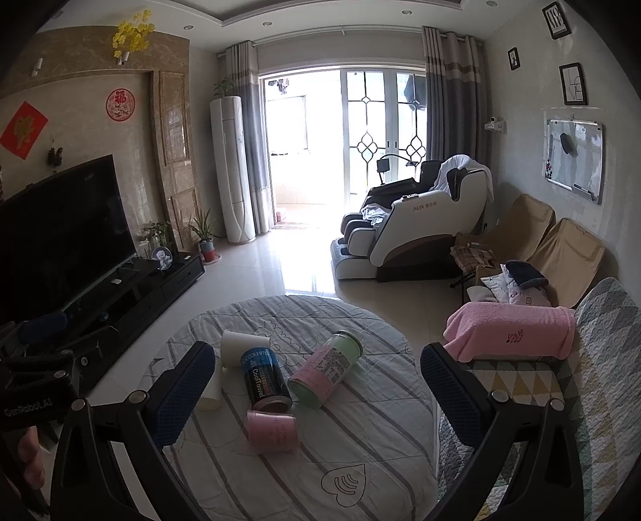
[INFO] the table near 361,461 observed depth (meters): 0.27
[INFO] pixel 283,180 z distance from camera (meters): 3.30
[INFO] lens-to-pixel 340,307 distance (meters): 0.59
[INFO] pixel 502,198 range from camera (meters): 1.79
